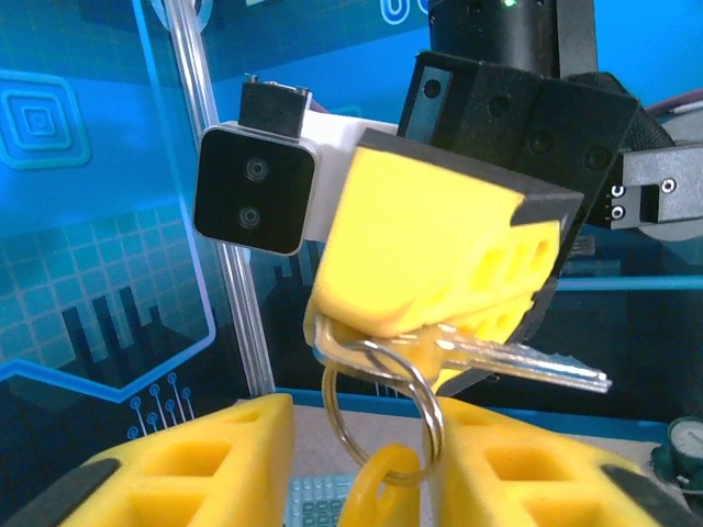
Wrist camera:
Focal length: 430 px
> Using the camera on the wrist, should the hand be nudged up or down to point right at the silver key near 527,366?
up
> Lateral offset, tool tip to the silver key near 527,366 (inches)? No need to be exact.
1 in to the right
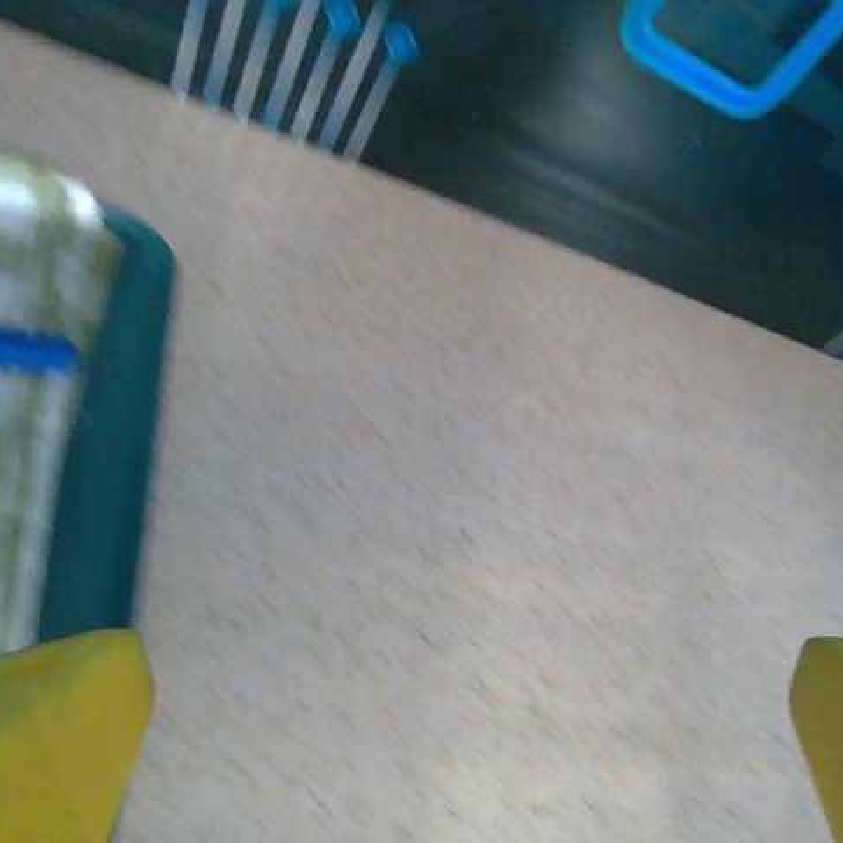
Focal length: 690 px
> Lateral offset, tool tip to the dark green tray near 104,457 (inches)? No need to be exact.
6 in to the left
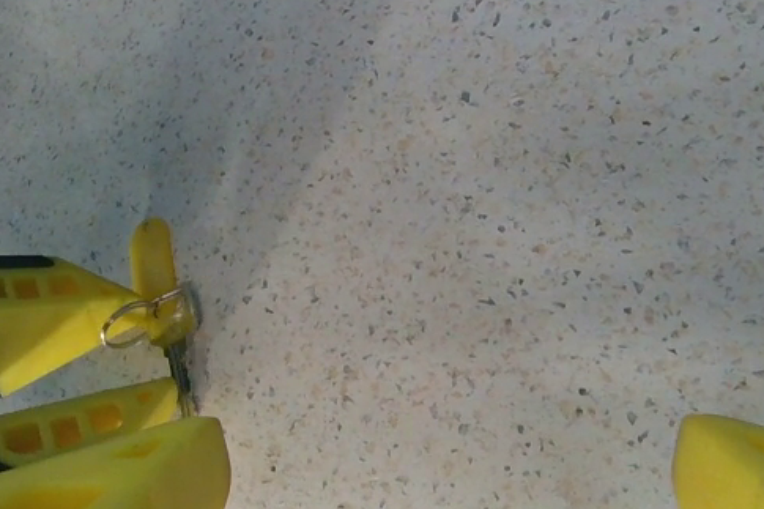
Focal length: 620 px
> Lateral offset, tool tip to the key near 181,363 (inches)? No need to be exact.
4 in to the left
